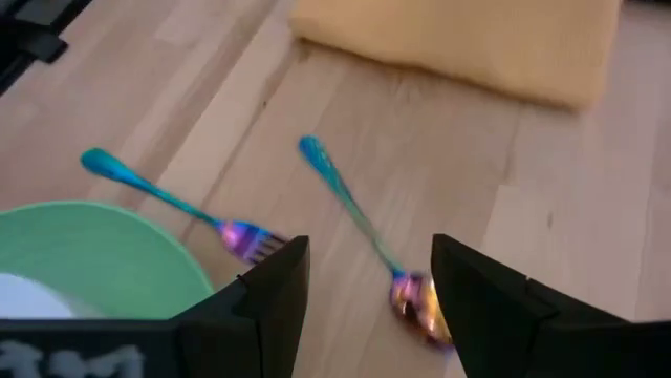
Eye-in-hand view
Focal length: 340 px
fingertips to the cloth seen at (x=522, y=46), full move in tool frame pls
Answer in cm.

Go 13.0 centimetres right, 6.8 centimetres up and 18.3 centimetres forward.

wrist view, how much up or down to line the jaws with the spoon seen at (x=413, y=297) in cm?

7.7 centimetres down in the wrist view.

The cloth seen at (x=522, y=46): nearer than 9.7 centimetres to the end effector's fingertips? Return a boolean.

false

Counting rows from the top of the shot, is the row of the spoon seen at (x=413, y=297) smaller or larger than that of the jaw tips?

The row number is larger for the spoon seen at (x=413, y=297).

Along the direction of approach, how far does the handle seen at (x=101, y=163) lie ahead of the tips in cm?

The handle seen at (x=101, y=163) is 15.9 centimetres ahead.

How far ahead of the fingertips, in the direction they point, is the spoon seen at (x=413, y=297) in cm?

Estimated 7.4 centimetres.

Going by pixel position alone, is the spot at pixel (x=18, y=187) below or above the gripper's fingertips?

In the shot, the spot at pixel (x=18, y=187) is above the gripper's fingertips.

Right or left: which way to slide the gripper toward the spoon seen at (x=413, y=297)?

The answer is right.

